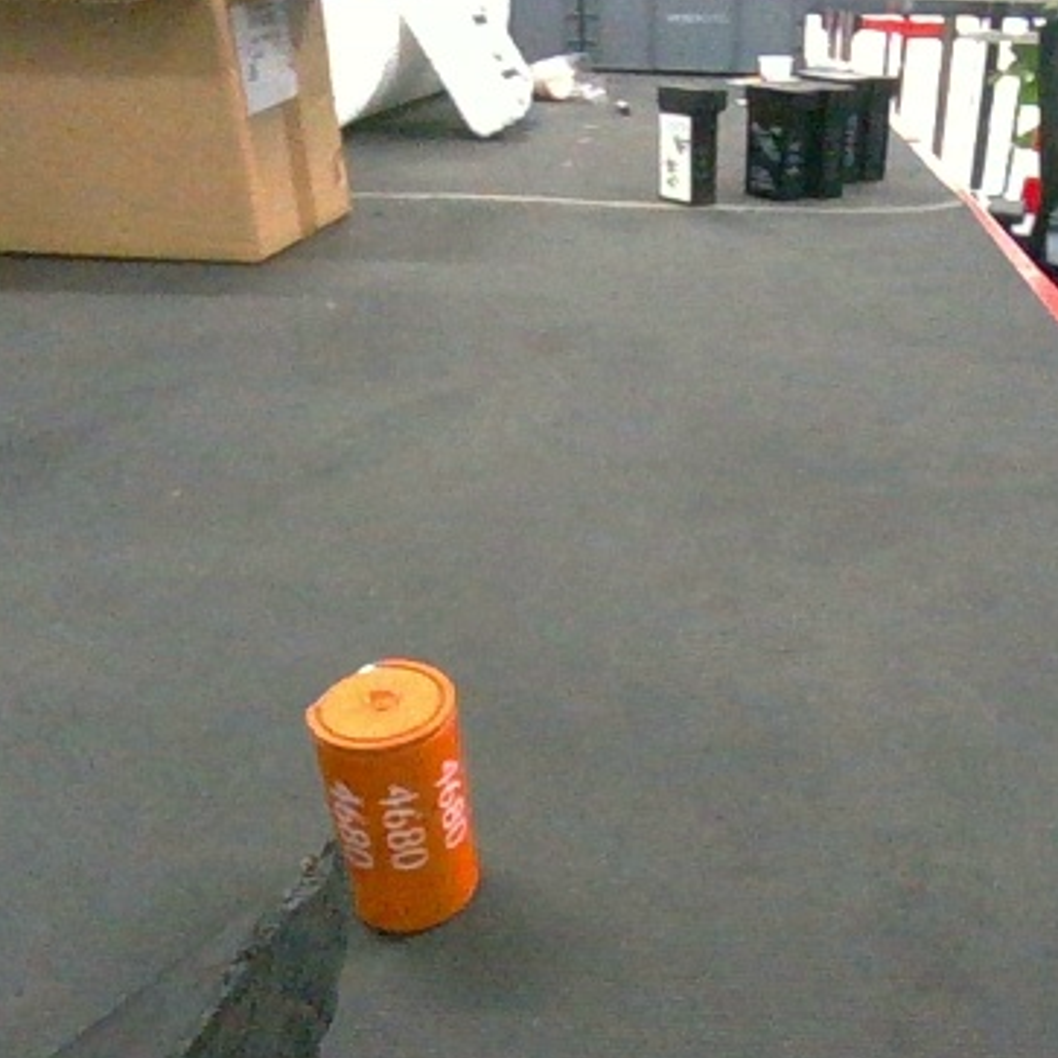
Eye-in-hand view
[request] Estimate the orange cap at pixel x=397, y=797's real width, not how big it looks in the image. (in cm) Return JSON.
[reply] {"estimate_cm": 4.4}
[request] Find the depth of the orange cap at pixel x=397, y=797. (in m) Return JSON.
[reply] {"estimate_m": 0.355}
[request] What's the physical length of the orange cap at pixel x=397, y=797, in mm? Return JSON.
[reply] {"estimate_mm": 89}
